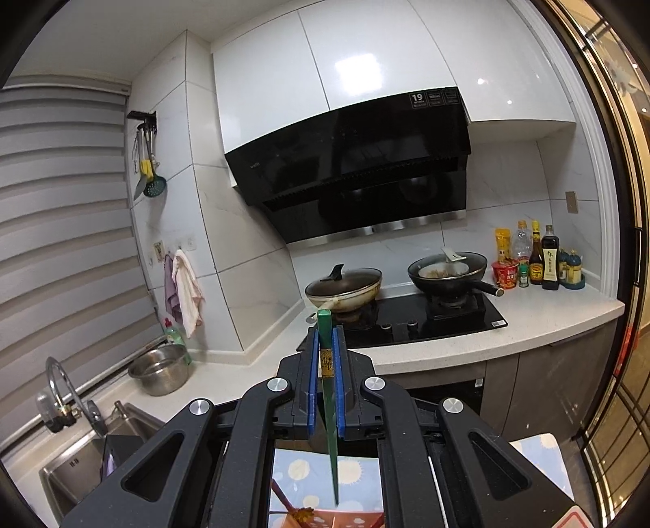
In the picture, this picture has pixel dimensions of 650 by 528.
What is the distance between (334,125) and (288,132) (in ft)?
0.53

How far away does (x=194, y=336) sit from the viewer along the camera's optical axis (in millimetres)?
926

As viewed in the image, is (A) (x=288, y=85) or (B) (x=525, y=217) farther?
(B) (x=525, y=217)

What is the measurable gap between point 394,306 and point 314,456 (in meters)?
0.77

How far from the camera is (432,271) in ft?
3.08

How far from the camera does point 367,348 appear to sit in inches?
31.68

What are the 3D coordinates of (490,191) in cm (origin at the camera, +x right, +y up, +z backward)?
(78.7, 39.2, -97.6)

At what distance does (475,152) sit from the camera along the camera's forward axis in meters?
0.95

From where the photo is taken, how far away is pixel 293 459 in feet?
1.48

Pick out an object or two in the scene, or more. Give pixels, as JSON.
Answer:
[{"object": "holder", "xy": [345, 522]}, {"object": "green chopstick", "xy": [333, 459]}]

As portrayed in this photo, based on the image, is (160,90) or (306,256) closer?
(160,90)

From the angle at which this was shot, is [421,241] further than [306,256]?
No

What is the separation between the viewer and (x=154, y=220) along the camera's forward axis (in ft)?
2.77

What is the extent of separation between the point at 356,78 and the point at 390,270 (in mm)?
882

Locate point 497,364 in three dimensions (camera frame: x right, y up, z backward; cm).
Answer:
(52.4, -27.8, -60.5)

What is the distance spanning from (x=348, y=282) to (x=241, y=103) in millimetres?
853

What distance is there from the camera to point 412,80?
0.62m

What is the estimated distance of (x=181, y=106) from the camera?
686 mm
